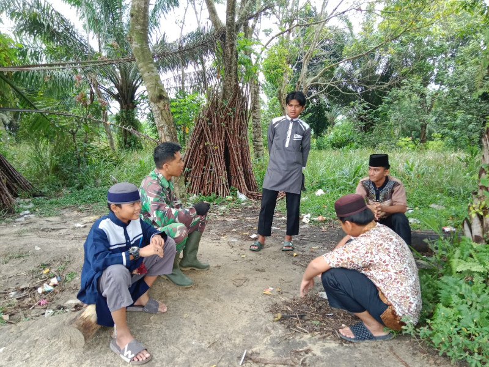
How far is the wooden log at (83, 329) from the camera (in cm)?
211.5
